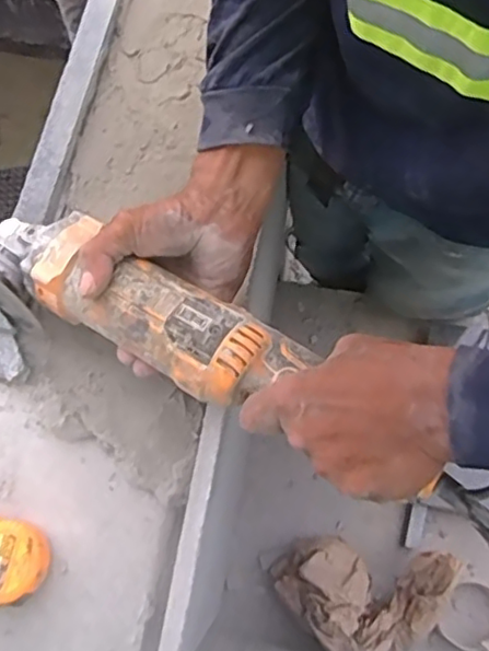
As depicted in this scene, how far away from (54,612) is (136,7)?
565 mm

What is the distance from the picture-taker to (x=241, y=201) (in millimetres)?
445

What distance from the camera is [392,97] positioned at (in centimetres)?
38.5

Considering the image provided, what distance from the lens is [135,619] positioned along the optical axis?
1.654ft

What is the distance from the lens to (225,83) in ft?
1.378

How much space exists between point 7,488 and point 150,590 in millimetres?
143

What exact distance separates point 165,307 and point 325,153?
0.621ft

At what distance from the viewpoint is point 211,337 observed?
0.420 metres

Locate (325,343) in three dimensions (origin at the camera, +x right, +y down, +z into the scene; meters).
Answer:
(0.117, 0.023, 0.936)

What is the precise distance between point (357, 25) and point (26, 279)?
0.961 feet

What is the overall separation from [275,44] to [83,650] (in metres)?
0.455

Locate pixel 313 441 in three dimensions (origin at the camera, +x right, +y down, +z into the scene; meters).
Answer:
(0.040, 0.065, 0.377)

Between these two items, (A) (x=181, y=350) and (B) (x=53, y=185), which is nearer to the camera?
(A) (x=181, y=350)

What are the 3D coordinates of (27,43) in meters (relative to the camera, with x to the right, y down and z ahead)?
(-0.685, -0.895, 1.986)

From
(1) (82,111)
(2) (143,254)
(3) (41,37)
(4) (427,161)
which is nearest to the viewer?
(4) (427,161)

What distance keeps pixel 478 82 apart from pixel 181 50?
0.409 m

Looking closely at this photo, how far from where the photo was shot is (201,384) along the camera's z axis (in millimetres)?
427

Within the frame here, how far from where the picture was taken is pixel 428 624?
0.748m

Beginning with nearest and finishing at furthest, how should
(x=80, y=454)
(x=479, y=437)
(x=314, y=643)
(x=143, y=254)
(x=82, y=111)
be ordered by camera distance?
(x=479, y=437) < (x=143, y=254) < (x=80, y=454) < (x=82, y=111) < (x=314, y=643)

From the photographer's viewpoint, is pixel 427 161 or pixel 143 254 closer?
pixel 427 161

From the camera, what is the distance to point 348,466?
0.369 m

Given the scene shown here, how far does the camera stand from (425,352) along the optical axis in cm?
36.1

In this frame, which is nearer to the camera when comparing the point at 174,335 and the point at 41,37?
the point at 174,335
